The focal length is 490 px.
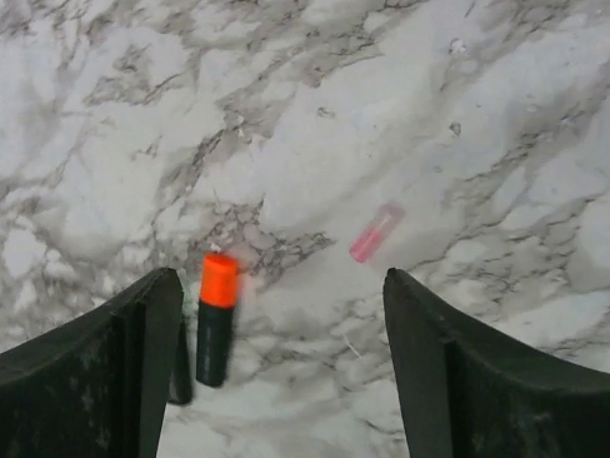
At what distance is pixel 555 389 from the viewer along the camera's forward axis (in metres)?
0.058

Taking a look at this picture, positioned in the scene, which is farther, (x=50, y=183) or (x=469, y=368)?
(x=50, y=183)

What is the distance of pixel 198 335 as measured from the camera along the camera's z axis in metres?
0.371

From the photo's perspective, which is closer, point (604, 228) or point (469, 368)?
point (469, 368)

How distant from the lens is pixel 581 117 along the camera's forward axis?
261 mm

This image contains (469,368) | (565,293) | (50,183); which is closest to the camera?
(469,368)

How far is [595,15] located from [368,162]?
0.142m

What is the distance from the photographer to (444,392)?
8.8 centimetres

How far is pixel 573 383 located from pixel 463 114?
0.239 m

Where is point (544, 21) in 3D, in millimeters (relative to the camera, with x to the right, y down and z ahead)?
(127, -110, 256)

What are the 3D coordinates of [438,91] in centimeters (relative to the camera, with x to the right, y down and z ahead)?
(7.7, -8.0, 28.3)

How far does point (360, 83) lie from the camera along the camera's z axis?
0.297m

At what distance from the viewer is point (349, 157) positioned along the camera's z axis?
310mm

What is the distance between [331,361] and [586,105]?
0.739ft

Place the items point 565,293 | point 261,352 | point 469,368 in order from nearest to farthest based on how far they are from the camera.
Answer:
point 469,368 < point 565,293 < point 261,352

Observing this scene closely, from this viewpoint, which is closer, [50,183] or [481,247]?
[481,247]

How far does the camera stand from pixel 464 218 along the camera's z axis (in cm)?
29.5

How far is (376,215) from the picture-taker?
313 millimetres

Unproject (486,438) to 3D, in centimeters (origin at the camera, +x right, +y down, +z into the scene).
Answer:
(2.5, 2.9, 6.9)

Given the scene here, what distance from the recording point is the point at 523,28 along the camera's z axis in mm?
260

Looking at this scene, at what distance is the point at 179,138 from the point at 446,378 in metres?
0.302

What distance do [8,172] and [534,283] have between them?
0.422 metres

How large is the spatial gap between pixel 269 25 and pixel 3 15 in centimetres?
23.4
